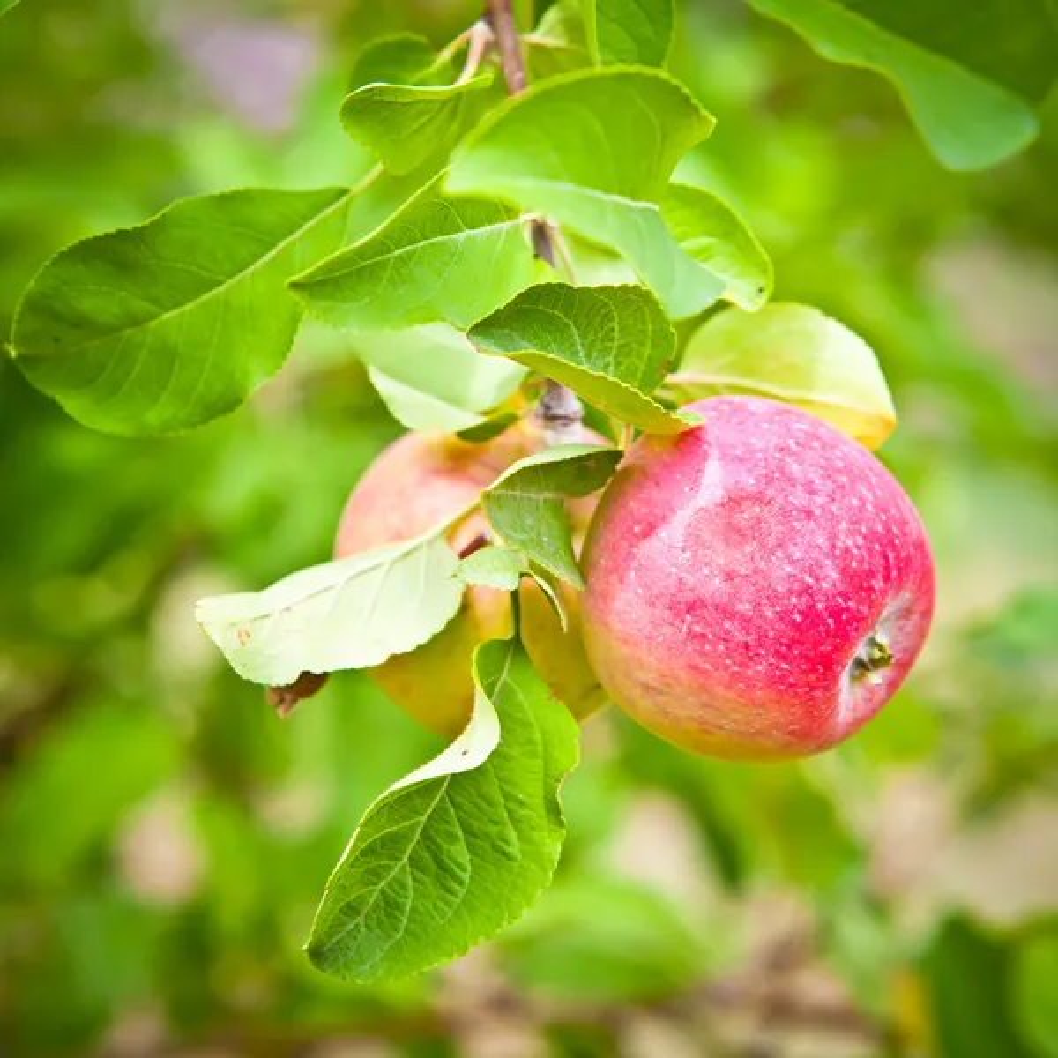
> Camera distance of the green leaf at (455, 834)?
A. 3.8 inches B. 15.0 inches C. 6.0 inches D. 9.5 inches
B
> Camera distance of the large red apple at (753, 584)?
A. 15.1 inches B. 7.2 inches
A
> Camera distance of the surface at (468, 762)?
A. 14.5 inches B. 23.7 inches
A
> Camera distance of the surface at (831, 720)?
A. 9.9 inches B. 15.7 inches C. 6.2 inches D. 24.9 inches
B
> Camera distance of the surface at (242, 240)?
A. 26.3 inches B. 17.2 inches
B
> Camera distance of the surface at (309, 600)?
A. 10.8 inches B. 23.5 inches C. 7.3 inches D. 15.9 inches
D
